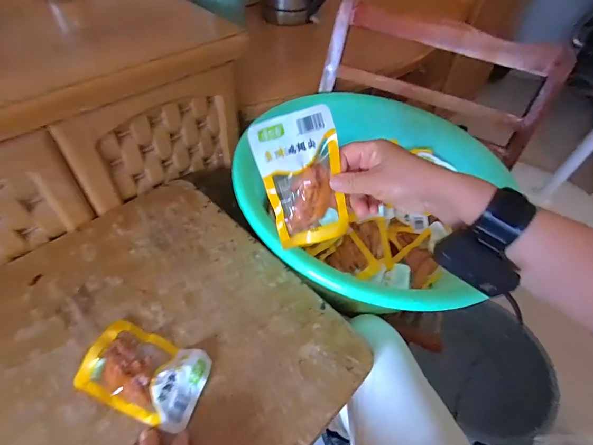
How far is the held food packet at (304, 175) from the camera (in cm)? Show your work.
Endpoints: (286, 113), (324, 241)
True span ≈ 13.8 cm
Span in the image = √((324 - 286)² + (241 - 113)²) = 134 px
Focal length ≈ 340 px
Depth = focal length × true span / span in the image = 340 × 13.8 / 134 = 35.0 cm
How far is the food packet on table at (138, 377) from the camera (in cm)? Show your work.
Endpoints: (87, 349), (198, 400)
True span ≈ 13.6 cm
Span in the image = √((198 - 87)² + (400 - 349)²) = 122 px
Depth = focal length × true span / span in the image = 340 × 13.6 / 122 = 37.9 cm
